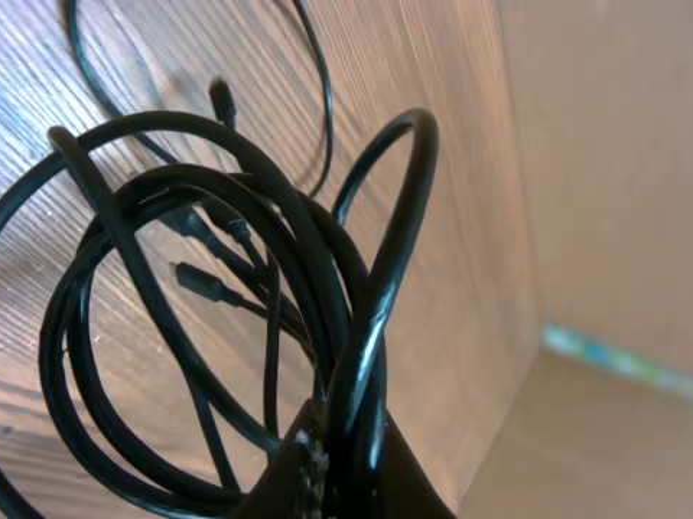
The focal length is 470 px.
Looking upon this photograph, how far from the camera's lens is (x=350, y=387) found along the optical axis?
0.268ft

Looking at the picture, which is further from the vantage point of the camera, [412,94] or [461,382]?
[461,382]

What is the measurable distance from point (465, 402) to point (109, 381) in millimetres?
592

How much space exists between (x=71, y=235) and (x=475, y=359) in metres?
0.62

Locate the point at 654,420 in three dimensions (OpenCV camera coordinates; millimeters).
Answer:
(566, 296, 843)

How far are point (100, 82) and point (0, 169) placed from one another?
0.06m

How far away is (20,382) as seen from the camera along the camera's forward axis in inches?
9.88

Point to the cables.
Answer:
[380,289]

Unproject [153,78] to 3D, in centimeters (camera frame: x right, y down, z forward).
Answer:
(-10.7, -10.1, 26.1)

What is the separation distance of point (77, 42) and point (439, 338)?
509mm

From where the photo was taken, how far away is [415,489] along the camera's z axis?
0.06 metres

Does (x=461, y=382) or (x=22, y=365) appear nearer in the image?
(x=22, y=365)

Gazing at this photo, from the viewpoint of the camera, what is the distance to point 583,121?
1.841ft

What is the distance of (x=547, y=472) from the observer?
2.806ft

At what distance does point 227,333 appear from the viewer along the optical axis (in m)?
0.35

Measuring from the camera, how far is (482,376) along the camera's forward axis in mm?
780

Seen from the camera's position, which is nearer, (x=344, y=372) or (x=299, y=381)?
(x=344, y=372)

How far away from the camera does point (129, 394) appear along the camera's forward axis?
0.30 meters
